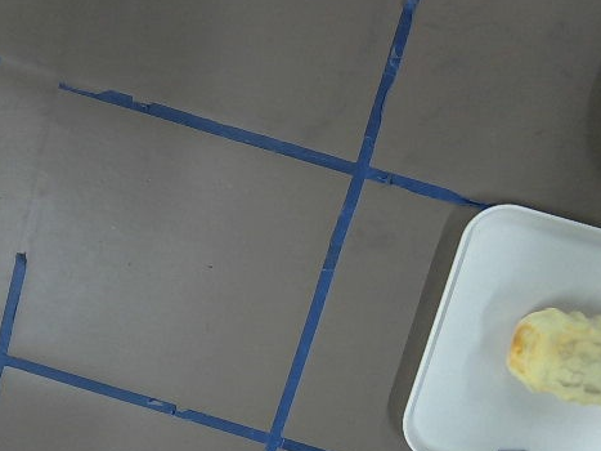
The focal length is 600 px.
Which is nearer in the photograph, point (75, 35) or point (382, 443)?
point (75, 35)

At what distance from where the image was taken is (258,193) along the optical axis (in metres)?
0.481

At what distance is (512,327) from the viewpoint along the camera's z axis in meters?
0.492

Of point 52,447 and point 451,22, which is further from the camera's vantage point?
point 52,447

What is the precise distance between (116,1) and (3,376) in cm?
32.4

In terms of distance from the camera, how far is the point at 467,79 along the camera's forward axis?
18.63 inches

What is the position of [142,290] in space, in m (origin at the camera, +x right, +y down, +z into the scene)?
(-0.131, 0.054, 0.488)

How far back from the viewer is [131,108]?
1.554ft

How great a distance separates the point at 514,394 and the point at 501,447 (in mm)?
47

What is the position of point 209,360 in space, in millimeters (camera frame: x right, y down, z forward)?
(-76, 113, 494)

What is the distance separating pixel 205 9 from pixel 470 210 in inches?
10.23

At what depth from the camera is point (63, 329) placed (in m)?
0.491

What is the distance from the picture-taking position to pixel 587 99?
0.475 meters

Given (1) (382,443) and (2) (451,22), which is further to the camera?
(1) (382,443)

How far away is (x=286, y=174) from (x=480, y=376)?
229mm

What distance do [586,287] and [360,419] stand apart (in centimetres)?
21.0

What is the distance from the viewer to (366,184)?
1.576 ft

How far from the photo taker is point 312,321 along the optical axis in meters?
0.491

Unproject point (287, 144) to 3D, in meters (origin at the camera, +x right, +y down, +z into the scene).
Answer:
(-0.010, -0.064, 0.477)

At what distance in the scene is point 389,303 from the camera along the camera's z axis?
1.607 ft

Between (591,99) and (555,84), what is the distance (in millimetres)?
30
